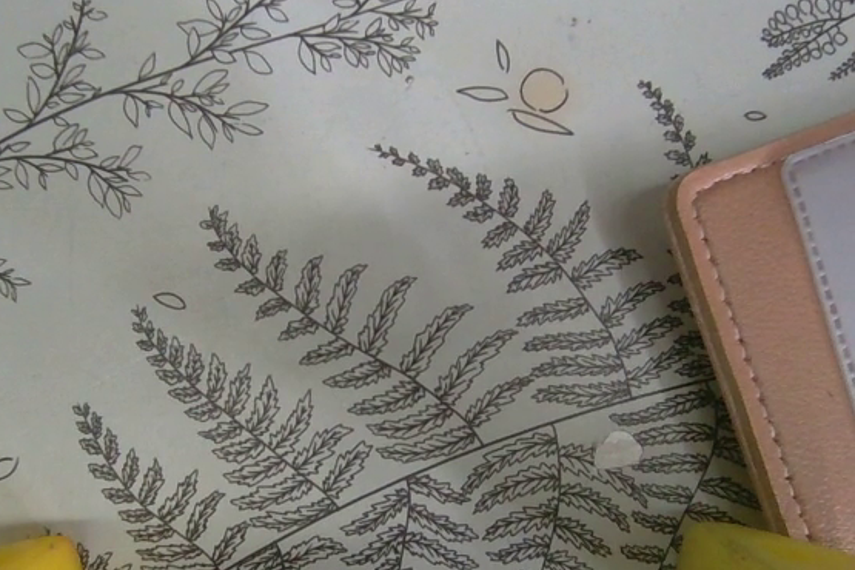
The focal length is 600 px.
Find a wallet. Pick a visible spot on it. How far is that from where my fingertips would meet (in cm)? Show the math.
Where the fingertips would meet: at (378, 559), depth ≈ 9.4 cm
Wallet: at (760, 219), depth ≈ 8.5 cm
Forward = object depth − fingertip depth = 8.5 − 9.4 = -0.9 cm
Right of the fingertips ≈ 5.4 cm
Down from the fingertips ≈ -5.2 cm
Total distance = √(forward² + right² + down²) = √((-0.9)² + 5.4² + (-5.2)²) = 7.6 cm
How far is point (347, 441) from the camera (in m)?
0.095
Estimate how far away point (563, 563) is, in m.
0.094
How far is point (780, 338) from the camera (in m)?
0.086
